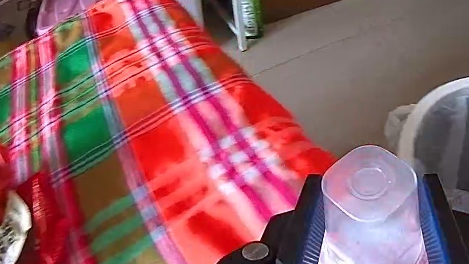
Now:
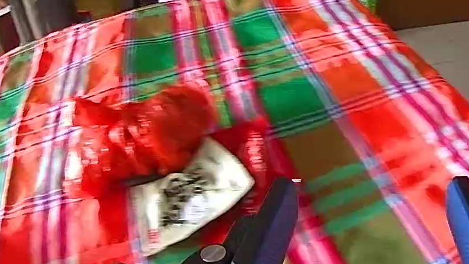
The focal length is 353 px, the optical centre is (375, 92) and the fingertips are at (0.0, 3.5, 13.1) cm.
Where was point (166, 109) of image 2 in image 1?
out of view
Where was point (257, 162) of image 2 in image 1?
[36, 210]
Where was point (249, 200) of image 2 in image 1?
[37, 247]
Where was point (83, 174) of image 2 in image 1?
out of view
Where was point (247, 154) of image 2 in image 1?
[32, 203]
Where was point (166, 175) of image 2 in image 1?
out of view
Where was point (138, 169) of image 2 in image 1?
out of view
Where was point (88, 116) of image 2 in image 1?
out of view
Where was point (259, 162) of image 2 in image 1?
[38, 209]
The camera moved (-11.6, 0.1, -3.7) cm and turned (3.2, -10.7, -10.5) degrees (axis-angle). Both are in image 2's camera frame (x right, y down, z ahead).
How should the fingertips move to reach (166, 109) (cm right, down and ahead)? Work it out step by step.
In image 1: out of view, so can't triangulate
Estimated depth ≈ 18.5 cm
Right of the camera ≈ -12.5 cm
Down from the camera ≈ 1.0 cm
From the fingertips = (right, down, depth) − fingertips = (-12.5, 1.0, 18.5) − (0.0, 3.5, 13.1) = (-12.5, -2.5, 5.4) cm
Is that point where the fingertips would close? no
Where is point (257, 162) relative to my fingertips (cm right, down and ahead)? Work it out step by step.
In image 1: (36, 210)
Lens distortion: too large to triangulate
Estimated depth ≈ 19.6 cm
Right of the camera ≈ -6.9 cm
Down from the camera ≈ 4.1 cm
From the fingertips = (right, down, depth) − fingertips = (-6.9, 4.1, 19.6) − (0.0, 3.5, 13.1) = (-6.9, 0.6, 6.5) cm
Is that point where the fingertips would close? no
